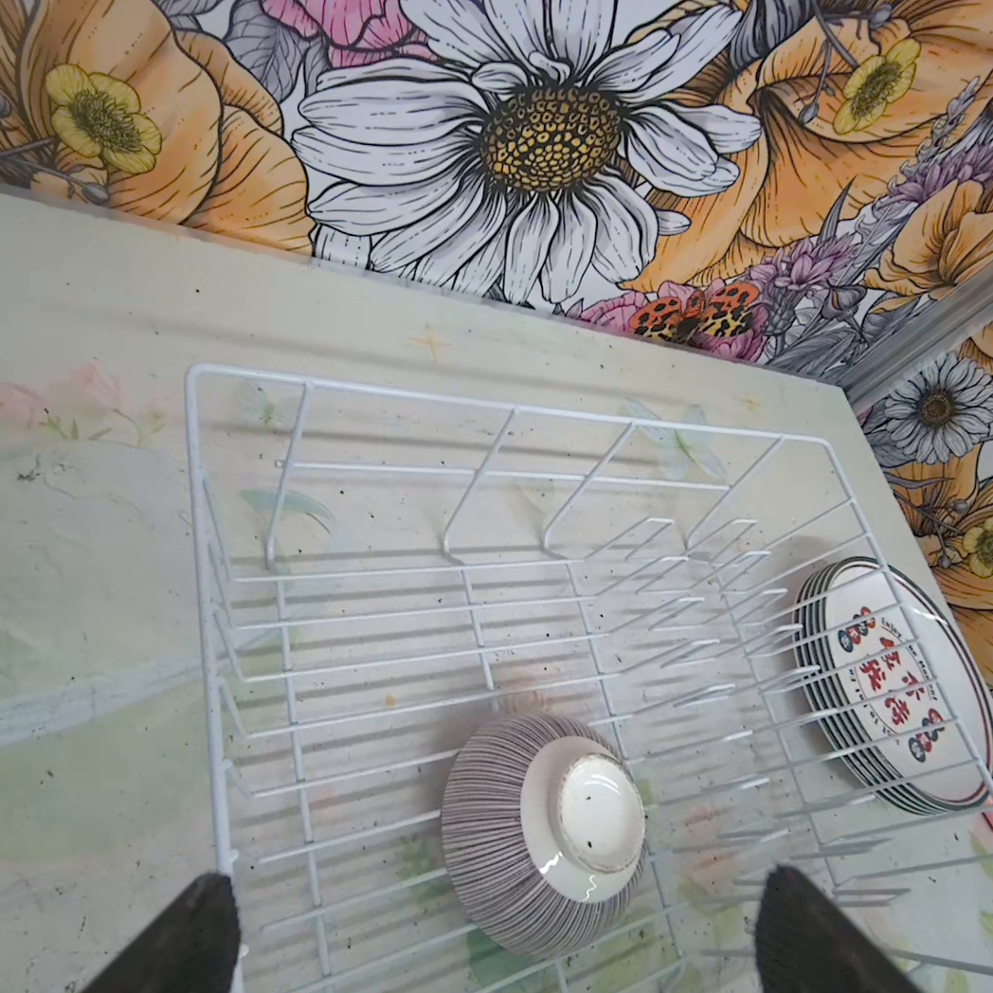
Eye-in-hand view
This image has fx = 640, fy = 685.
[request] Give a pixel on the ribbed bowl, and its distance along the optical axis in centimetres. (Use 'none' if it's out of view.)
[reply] <547, 837>, 28.9 centimetres
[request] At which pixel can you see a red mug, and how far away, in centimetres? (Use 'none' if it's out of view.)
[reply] none
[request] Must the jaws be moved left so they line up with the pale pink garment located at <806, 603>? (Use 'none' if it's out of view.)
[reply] none
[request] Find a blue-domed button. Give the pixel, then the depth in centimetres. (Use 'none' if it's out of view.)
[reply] none
